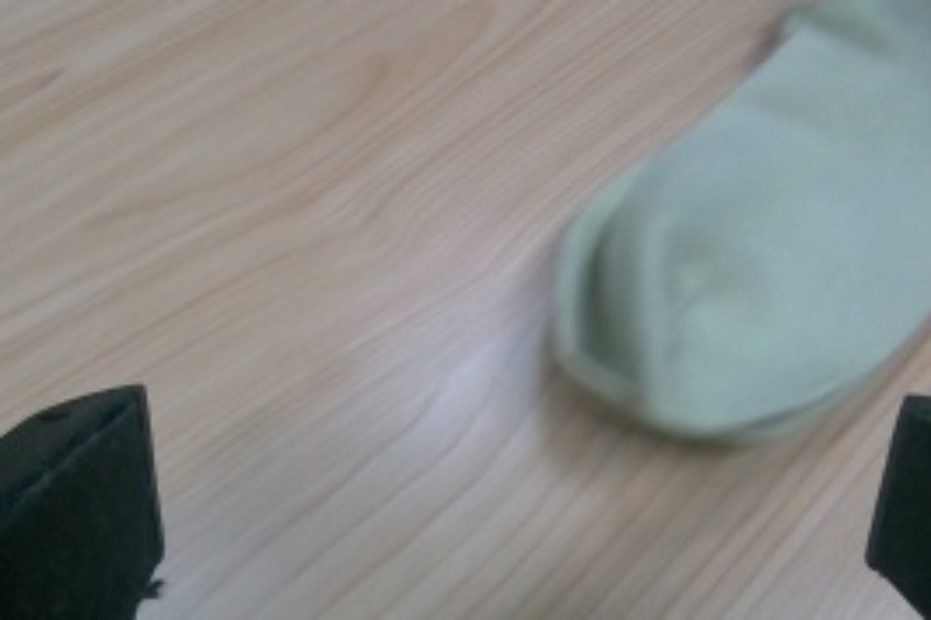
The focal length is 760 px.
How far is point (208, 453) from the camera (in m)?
0.163
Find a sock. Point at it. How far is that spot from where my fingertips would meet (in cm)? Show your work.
Where the fingertips would meet: pixel (509, 447), depth: about 11.4 cm
Sock: pixel (824, 222), depth: about 20.1 cm
Forward = object depth - fingertip depth = 20.1 - 11.4 = 8.7 cm
Right of the fingertips: about 9.1 cm
Down from the fingertips: about -5.4 cm
Total distance = sqrt(forward^2 + right^2 + down^2) = sqrt(8.7^2 + 9.1^2 + (-5.4)^2) = 13.7 cm
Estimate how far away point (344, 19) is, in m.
0.239
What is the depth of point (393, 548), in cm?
15.4
